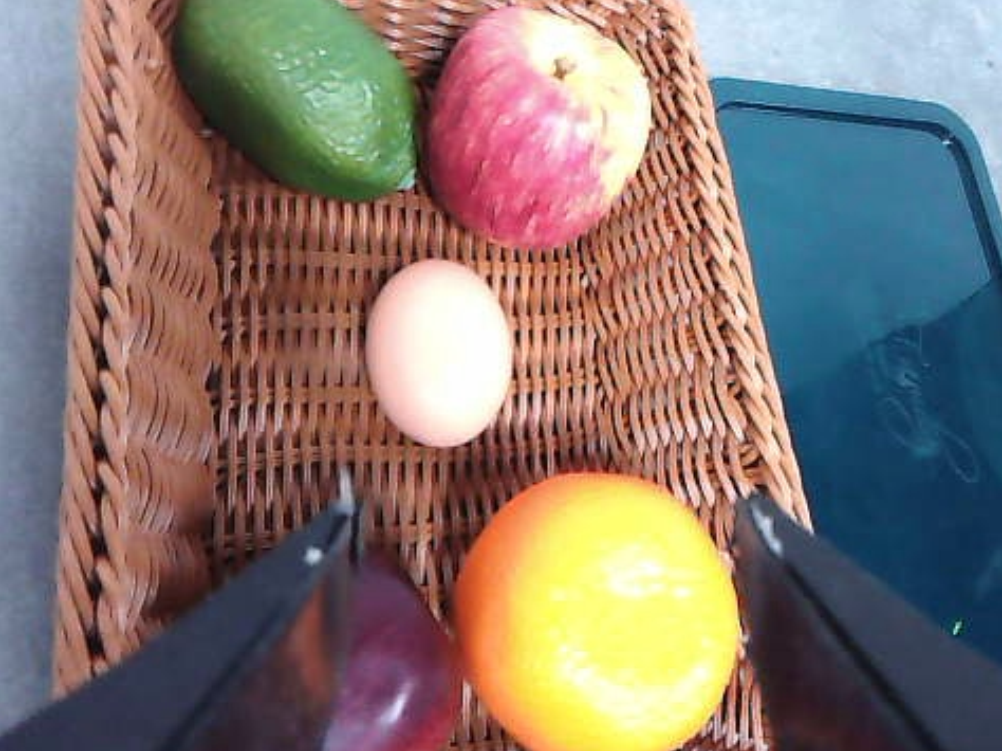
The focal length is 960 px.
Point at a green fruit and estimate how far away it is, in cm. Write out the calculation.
Pixel: (286, 72)
Edge pixels: (241, 150), (356, 20)
Size in pixels = √((356 − 241)² + (150 − 20)²) = 174 px
Actual size ≈ 5.4 cm
Distance = focal length × actual size ÷ size in pixels = 960 × 5.4 ÷ 174 = 29.8 cm
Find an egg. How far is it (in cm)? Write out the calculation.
Pixel: (436, 339)
Edge pixels: (438, 261), (438, 445)
Size in pixels = 445 − 261 = 184 px
Actual size ≈ 5.6 cm
Distance = focal length × actual size ÷ size in pixels = 960 × 5.6 ÷ 184 = 29.2 cm
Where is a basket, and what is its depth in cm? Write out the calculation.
Pixel: (220, 403)
Edge pixels: (72, 286), (721, 146)
Size in pixels = √((721 − 72)² + (286 − 146)²) = 664 px
Actual size ≈ 20.5 cm
Distance = focal length × actual size ÷ size in pixels = 960 × 20.5 ÷ 664 = 29.6 cm
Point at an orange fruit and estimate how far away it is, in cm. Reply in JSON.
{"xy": [597, 608], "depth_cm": 24.4}
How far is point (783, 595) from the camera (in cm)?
10.4
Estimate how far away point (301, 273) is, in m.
0.313
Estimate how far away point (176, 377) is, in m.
0.259
